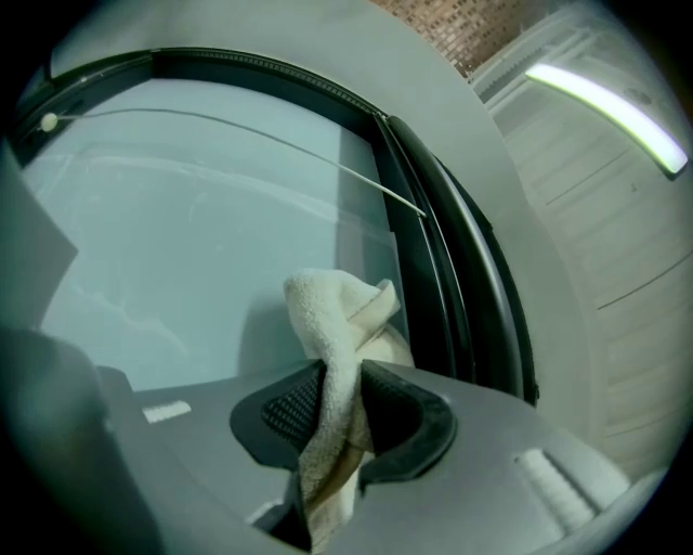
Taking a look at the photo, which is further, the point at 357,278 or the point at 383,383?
the point at 357,278

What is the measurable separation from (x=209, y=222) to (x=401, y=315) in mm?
229

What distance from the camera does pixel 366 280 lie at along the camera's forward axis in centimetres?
19.2

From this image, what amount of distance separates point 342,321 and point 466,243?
0.481 feet

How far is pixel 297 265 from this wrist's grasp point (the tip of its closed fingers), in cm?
9.0

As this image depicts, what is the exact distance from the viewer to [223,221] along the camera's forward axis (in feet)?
0.415

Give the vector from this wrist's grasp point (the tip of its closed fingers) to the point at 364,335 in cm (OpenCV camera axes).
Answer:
(1.9, -0.8, 1.3)

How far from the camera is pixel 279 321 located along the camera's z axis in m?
0.124

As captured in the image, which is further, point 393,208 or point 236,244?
point 393,208

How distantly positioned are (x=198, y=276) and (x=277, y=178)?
152 millimetres

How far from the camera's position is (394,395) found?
2.80 inches

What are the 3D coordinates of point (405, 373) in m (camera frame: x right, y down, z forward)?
(0.032, 0.054, 0.081)

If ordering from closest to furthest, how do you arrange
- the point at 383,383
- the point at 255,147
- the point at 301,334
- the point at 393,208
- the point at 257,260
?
1. the point at 383,383
2. the point at 301,334
3. the point at 257,260
4. the point at 255,147
5. the point at 393,208

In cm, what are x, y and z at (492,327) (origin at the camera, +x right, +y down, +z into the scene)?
(12.1, 4.3, 10.8)

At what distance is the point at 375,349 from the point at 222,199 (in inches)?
7.83

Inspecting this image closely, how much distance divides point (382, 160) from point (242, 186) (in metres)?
0.322

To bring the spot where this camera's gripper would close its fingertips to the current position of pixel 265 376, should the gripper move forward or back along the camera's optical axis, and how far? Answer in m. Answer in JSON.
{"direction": "back", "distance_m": 0.037}

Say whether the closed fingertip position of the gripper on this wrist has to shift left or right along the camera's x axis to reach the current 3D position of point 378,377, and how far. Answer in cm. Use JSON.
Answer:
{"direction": "right", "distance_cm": 2.4}

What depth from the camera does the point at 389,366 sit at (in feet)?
0.307

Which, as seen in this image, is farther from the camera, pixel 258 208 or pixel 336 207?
pixel 336 207

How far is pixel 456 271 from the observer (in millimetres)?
148

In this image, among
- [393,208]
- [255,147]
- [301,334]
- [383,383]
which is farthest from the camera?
[393,208]

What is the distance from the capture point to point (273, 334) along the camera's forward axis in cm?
11.8

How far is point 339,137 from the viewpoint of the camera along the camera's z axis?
336mm

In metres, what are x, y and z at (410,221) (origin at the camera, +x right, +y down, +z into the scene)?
(0.090, -0.080, 0.222)

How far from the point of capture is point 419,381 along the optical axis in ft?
0.226

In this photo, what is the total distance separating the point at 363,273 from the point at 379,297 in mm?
74
